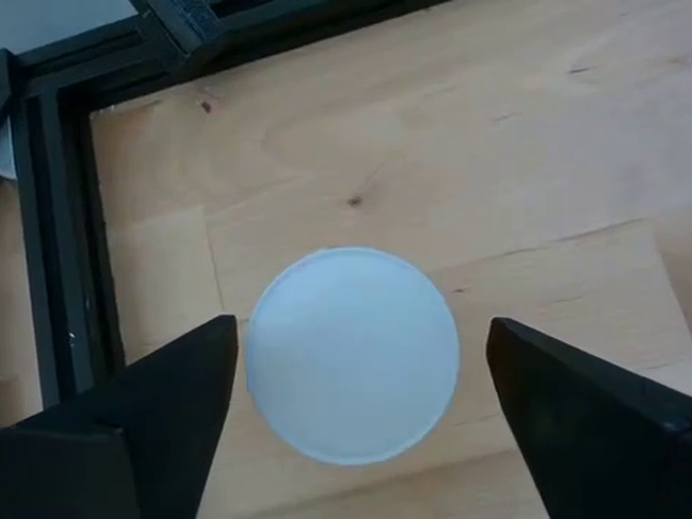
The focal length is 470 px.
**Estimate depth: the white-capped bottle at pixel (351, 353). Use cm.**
The white-capped bottle at pixel (351, 353) lies at roughly 9.6cm from the camera.

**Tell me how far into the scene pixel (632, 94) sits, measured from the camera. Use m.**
Pixel (632, 94) has a depth from the camera of 0.169m.

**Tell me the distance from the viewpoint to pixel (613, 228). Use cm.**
Relative to the camera, pixel (613, 228) sits at a depth of 16.2cm.

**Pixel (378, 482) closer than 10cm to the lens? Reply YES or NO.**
NO

